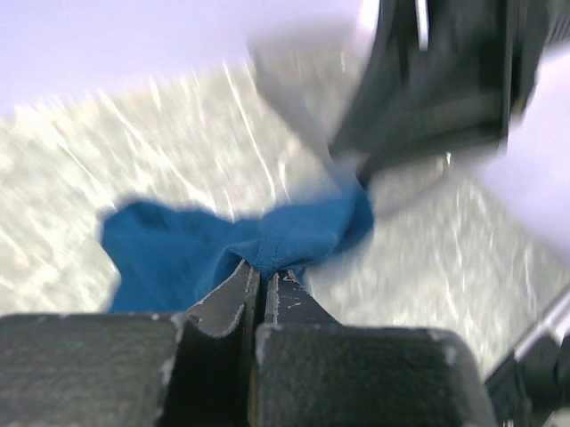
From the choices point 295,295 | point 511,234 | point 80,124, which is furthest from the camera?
point 511,234

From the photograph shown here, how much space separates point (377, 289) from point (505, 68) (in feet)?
1.317

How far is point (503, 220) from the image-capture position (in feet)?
2.176

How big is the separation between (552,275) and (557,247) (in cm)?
6.5

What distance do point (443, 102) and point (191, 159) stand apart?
1.496ft

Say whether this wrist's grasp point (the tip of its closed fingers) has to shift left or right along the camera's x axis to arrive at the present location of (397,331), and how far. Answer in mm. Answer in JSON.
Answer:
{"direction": "right", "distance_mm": 17}

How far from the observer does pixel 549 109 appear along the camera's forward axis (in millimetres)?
590

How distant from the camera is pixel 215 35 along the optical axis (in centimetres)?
63.8

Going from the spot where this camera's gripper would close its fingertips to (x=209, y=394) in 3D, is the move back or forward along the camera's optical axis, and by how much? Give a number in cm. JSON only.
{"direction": "back", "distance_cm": 9.7}

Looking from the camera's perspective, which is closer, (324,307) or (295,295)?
(295,295)

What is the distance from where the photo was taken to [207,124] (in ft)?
2.017

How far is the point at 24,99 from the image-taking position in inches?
20.95

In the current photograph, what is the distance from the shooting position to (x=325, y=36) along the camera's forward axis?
809mm

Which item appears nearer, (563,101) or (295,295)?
(295,295)

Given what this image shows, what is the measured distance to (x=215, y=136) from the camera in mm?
604

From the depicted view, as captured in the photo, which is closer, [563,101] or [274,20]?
[563,101]

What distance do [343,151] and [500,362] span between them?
1.540 feet

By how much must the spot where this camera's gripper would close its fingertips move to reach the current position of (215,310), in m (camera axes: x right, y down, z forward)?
(-0.010, 0.005, -0.067)

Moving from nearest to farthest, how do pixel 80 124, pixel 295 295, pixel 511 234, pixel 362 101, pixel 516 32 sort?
pixel 295 295 → pixel 516 32 → pixel 362 101 → pixel 80 124 → pixel 511 234

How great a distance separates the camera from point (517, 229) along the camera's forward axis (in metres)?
0.659

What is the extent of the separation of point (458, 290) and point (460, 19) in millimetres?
491

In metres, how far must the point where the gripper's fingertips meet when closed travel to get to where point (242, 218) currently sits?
0.382

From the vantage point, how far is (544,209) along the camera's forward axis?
651mm

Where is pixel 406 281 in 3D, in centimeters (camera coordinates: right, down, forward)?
(19.1, 10.3, 54.1)

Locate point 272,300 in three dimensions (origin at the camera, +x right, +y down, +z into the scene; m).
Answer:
(-0.003, 0.022, 0.091)

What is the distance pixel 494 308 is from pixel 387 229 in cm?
20.9

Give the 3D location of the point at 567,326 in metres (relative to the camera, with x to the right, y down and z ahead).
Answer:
(0.464, 0.182, 0.564)
